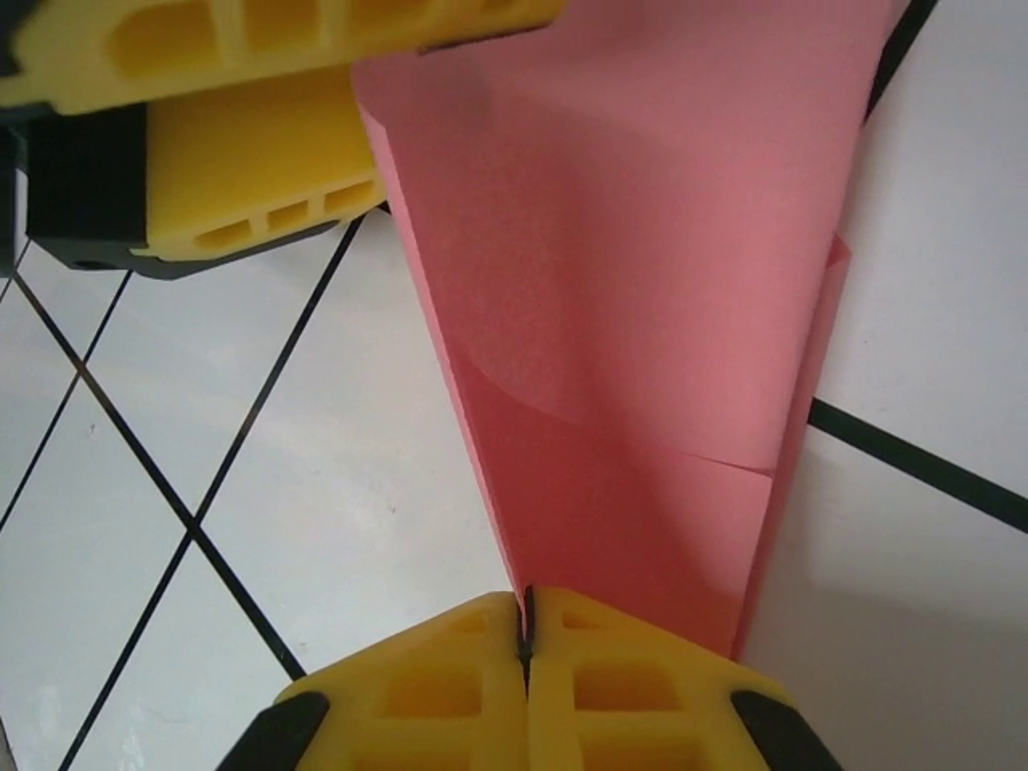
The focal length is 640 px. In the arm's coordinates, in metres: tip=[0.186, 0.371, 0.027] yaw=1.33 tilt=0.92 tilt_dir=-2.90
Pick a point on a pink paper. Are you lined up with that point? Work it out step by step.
Pink paper: at (615, 183)
Going straight down, the gripper lands at: (581, 622)
Offset right in the picture ≈ 0.015 m
Offset up in the picture ≈ 0.077 m
Picture right, in the arm's axes = (cos(yaw), sin(yaw)) = (cos(1.33), sin(1.33)) = (0.238, 0.971)
Picture up, in the arm's axes = (-sin(yaw), cos(yaw)) = (-0.971, 0.238)
Move = offset right × picture right + offset up × picture up = 0.015 × (0.238, 0.971) + 0.077 × (-0.971, 0.238) = (-0.071, 0.033) m
New position = tip + move = (0.186, 0.371) + (-0.071, 0.033) = (0.115, 0.404) m
Distance to move = √((-0.071)² + 0.033²) = 0.078 m
Lined up (within 0.02 m)? 0.078 ≥ 0.02, so no
